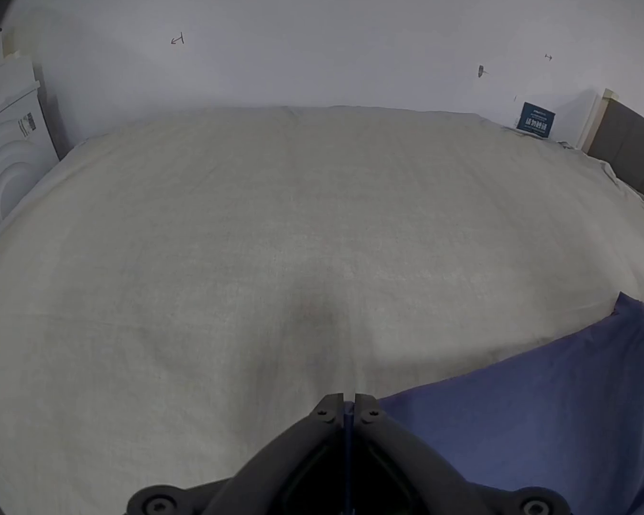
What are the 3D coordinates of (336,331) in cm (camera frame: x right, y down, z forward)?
(1.1, 6.2, 22.0)

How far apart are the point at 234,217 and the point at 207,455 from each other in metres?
0.26

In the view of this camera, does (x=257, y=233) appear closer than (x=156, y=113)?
Yes

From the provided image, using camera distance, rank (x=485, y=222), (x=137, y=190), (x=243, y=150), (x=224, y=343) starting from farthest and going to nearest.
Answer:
1. (x=243, y=150)
2. (x=137, y=190)
3. (x=485, y=222)
4. (x=224, y=343)

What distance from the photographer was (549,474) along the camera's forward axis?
0.322 feet

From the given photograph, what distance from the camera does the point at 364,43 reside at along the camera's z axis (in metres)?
0.65

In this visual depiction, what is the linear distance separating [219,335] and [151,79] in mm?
959

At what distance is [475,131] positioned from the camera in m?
0.63

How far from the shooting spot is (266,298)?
24.2 cm

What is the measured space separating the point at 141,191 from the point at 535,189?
716mm

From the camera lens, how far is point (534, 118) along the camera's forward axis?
0.75 m

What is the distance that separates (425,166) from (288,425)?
0.43m

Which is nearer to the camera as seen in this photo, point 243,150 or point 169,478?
point 169,478

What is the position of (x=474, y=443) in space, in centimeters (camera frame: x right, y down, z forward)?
(9.4, 11.6, 12.4)

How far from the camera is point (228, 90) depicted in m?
0.75

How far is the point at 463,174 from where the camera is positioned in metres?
0.42

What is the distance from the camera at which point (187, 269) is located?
267 millimetres

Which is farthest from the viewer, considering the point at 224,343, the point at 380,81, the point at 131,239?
the point at 380,81

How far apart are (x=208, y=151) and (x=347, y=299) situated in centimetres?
42.0

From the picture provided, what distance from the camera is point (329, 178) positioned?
15.26 inches

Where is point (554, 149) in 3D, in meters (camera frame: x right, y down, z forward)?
(0.779, -0.395, 0.647)

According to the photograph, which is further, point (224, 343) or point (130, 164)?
point (130, 164)

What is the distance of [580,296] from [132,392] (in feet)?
1.66
